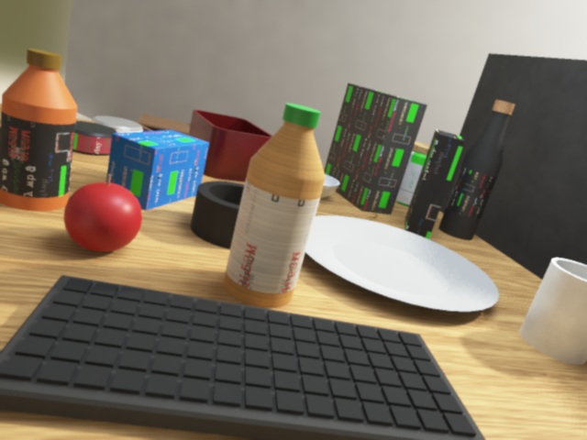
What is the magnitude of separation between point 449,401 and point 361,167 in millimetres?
540

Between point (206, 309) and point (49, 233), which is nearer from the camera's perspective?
point (206, 309)

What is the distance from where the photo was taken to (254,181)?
1.277 feet

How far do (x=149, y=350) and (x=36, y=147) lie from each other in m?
0.279

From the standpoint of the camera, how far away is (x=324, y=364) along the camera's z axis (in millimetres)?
331

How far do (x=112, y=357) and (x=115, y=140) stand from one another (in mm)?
344

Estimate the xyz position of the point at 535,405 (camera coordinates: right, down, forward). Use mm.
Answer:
(194, 149, 375)

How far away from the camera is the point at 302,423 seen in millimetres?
273

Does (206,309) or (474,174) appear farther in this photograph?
(474,174)

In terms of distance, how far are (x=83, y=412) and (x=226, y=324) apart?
11.5cm

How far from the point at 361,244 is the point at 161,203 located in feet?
0.871

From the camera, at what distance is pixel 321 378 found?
0.312 meters

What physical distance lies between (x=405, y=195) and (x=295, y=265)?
1.807 ft

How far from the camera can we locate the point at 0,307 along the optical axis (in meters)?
0.325

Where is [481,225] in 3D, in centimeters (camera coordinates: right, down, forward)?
(41.5, 1.3, 103.8)

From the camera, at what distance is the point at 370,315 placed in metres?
0.450

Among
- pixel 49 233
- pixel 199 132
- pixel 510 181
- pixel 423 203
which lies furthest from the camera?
pixel 510 181

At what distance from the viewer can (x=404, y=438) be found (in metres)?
0.282

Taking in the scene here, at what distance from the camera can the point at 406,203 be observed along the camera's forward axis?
91.6cm

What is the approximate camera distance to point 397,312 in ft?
1.550

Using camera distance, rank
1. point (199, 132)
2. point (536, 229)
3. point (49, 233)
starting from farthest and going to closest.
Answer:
point (536, 229) → point (199, 132) → point (49, 233)

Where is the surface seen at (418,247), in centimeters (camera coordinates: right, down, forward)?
(17.5, 3.9, 65.5)

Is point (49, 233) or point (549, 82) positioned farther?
point (549, 82)
